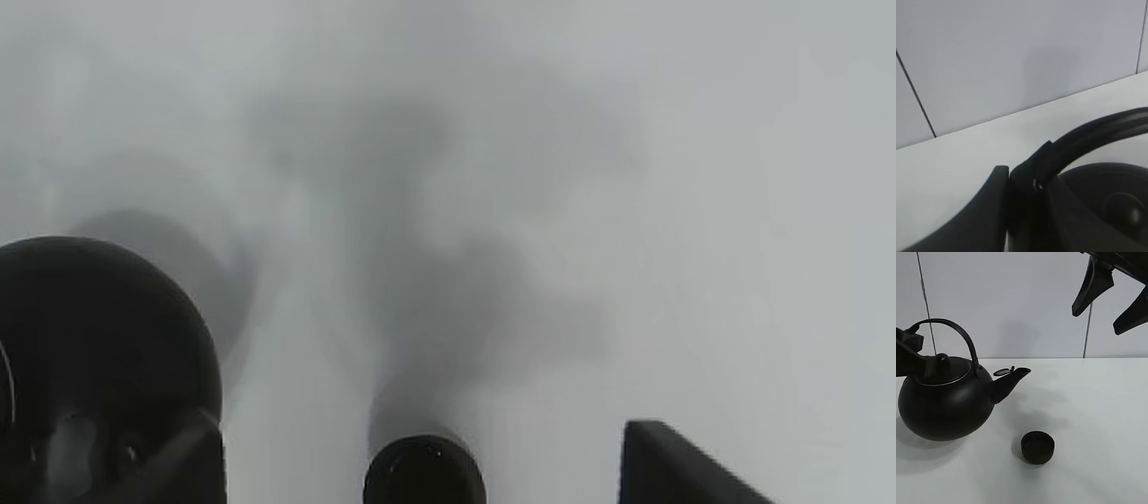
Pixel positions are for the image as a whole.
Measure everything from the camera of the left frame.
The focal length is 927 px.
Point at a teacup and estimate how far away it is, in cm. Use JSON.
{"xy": [425, 499], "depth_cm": 29.6}
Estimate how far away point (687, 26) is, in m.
0.311
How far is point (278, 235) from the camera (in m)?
0.359
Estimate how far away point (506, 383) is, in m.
0.323
